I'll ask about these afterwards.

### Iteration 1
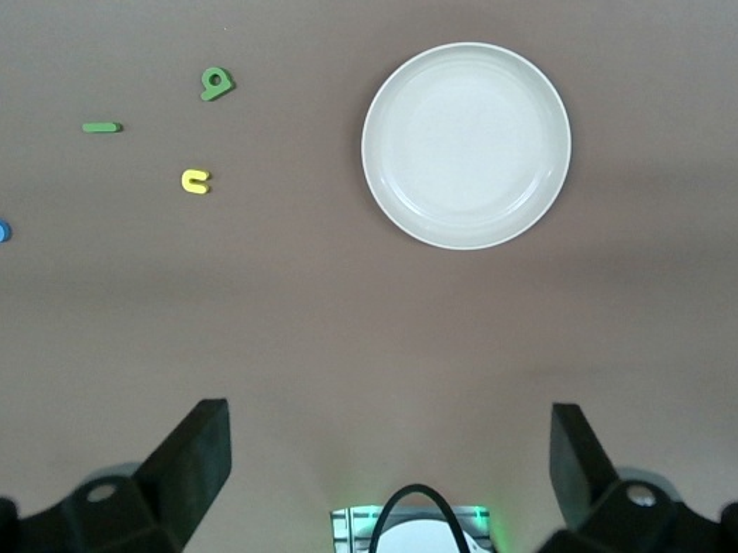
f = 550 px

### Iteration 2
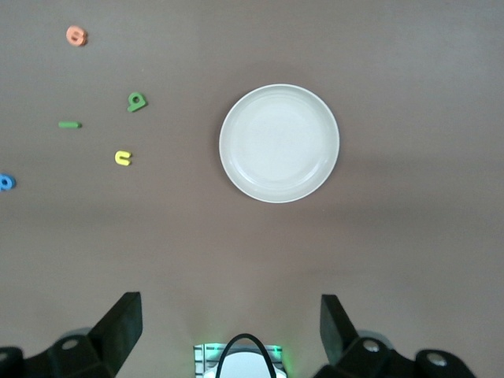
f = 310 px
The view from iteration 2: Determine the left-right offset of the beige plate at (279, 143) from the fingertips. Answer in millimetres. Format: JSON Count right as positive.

{"right_mm": 58}

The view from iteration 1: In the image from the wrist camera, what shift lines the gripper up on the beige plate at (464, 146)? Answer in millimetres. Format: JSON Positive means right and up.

{"right_mm": 47, "up_mm": 85}


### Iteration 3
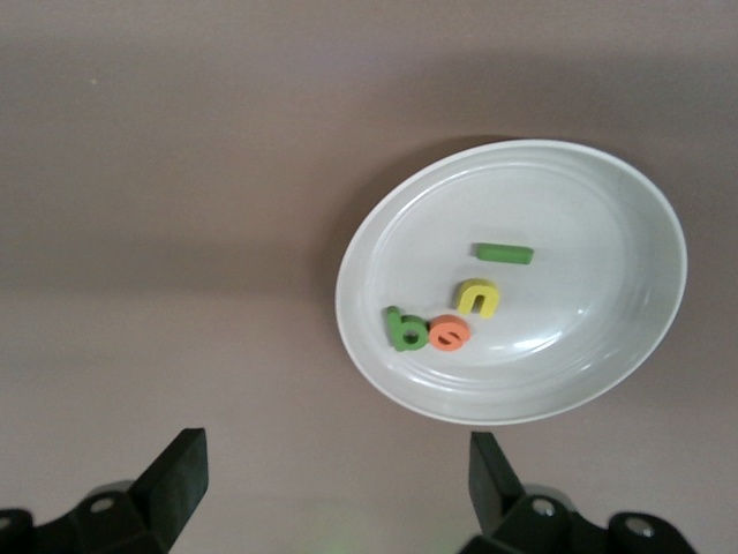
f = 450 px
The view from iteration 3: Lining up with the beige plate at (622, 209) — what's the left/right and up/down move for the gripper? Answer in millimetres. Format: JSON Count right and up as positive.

{"right_mm": 146, "up_mm": 88}

